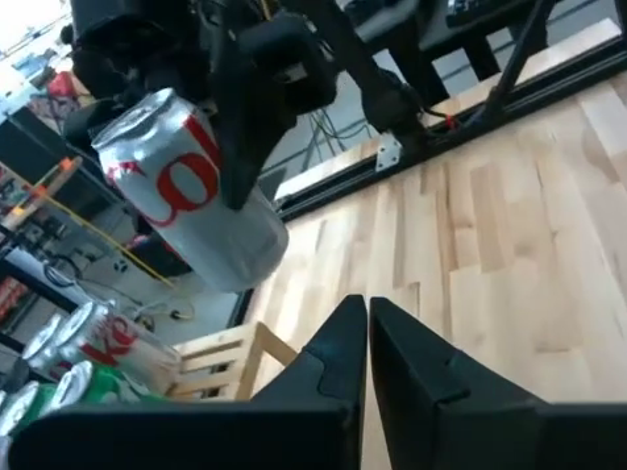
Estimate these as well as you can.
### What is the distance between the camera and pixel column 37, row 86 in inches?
Roughly 180.9in

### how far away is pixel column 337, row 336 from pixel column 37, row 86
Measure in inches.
Roughly 220.9in

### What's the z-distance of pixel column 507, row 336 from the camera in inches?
Roughly 17.8in

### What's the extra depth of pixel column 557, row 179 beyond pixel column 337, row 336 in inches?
Roughly 18.6in

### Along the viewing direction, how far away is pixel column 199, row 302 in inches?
Roughly 109.7in

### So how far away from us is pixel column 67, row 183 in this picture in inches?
Roughly 164.1in

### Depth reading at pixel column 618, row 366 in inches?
Roughly 14.5in

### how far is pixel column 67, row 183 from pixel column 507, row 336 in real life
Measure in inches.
Roughly 179.5in

